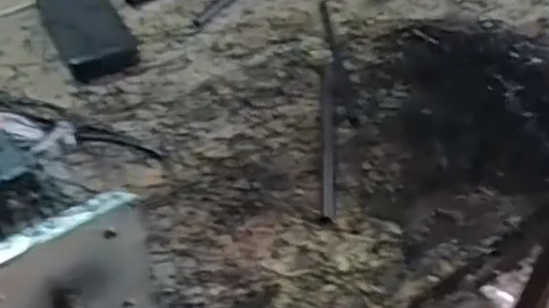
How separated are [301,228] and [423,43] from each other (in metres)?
0.289

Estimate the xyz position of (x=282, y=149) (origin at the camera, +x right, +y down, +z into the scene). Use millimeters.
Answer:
(8, -4, 609)

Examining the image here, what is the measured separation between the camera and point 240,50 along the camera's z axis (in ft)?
2.369

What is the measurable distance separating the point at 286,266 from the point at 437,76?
0.910ft

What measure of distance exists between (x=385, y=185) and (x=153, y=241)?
20.3cm

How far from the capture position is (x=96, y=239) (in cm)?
40.6

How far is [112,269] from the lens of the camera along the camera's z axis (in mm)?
428

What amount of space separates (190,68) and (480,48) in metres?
0.295

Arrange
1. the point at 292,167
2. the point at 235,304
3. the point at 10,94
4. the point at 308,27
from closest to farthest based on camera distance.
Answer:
the point at 235,304
the point at 292,167
the point at 10,94
the point at 308,27

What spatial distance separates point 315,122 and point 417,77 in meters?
0.130

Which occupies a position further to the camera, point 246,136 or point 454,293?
point 246,136

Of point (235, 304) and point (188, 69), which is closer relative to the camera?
point (235, 304)

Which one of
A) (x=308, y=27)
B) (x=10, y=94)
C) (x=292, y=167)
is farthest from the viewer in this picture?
(x=308, y=27)

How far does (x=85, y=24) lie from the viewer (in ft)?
2.307

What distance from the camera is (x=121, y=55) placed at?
0.680 metres

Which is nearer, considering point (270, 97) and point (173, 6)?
point (270, 97)

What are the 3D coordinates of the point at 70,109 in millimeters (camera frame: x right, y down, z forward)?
(-193, -43, 636)

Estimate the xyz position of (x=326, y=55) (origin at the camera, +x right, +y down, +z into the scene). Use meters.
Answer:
(0.057, -0.107, 0.715)

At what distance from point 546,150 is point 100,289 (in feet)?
1.300

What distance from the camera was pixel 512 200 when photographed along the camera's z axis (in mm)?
565

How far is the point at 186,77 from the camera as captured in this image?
2.240 ft

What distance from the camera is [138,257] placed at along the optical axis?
436 mm

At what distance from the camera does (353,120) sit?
64.1 cm
